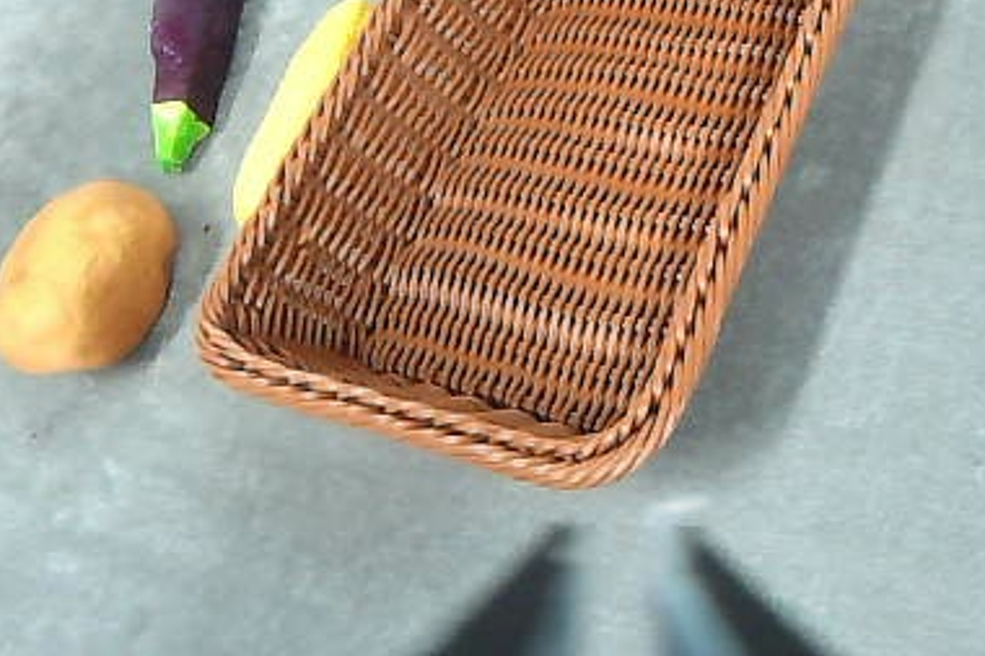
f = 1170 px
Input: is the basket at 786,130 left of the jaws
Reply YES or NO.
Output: NO
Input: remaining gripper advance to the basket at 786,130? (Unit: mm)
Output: I'd say 276 millimetres.
